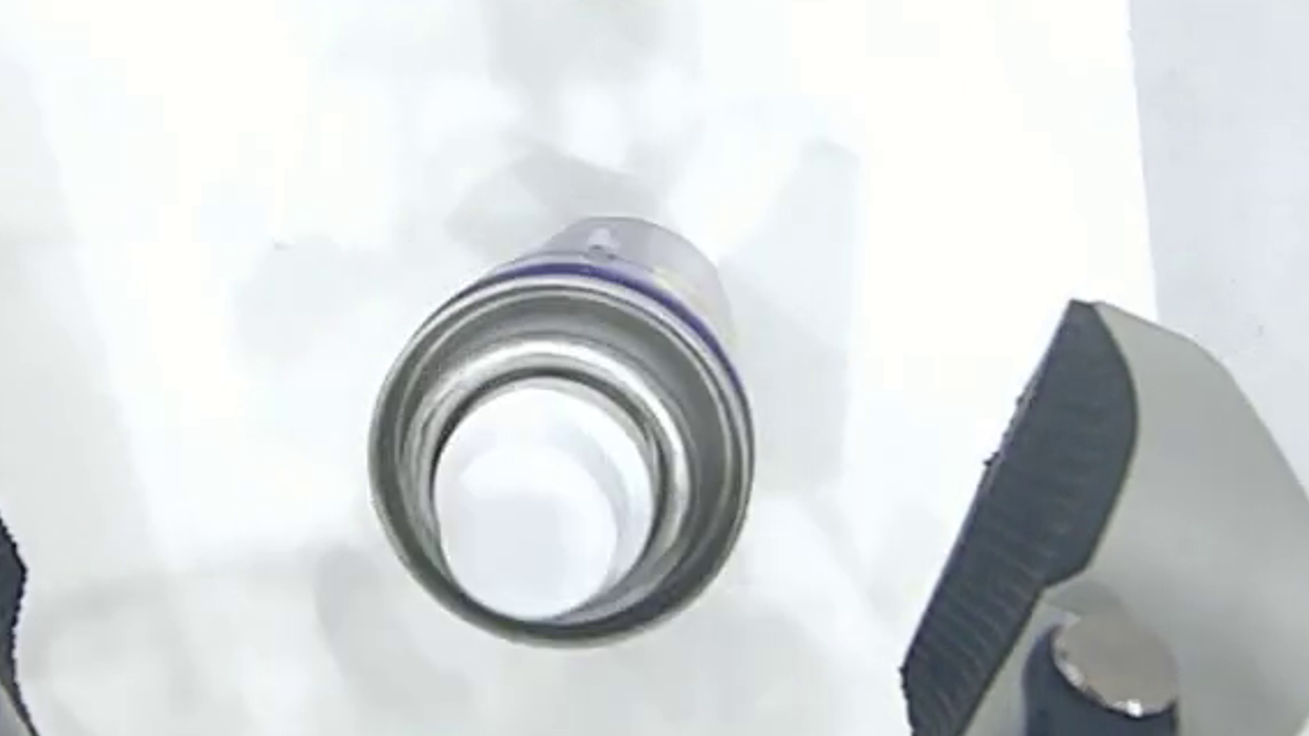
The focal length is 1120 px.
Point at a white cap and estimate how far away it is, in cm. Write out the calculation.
Position in the image: (543, 478)
Endpoints: (449, 570), (628, 428)
Apparent size = √((628 - 449)² + (570 - 428)²) = 228 px
True size ≈ 2.3 cm
Depth = focal length × true size / apparent size = 1120 × 2.3 / 228 = 11.3 cm
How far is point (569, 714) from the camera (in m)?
0.230
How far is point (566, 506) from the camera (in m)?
0.106
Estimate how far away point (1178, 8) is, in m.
0.680
